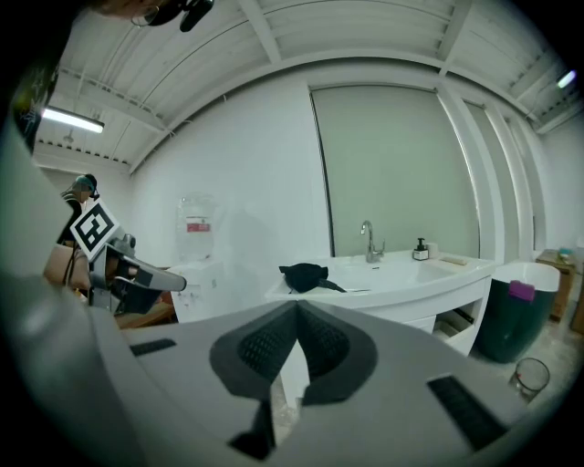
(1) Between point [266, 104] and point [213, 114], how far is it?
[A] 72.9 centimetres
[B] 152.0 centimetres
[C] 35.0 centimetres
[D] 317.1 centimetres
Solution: [A] 72.9 centimetres
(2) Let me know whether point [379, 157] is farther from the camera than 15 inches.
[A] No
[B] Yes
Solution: [B] Yes
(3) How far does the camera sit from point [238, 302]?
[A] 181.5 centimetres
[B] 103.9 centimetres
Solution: [B] 103.9 centimetres
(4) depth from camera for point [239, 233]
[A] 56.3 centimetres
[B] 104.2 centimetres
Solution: [B] 104.2 centimetres
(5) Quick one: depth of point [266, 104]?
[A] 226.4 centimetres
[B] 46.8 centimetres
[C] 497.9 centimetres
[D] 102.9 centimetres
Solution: [D] 102.9 centimetres
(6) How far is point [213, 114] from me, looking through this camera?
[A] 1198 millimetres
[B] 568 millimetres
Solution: [A] 1198 millimetres
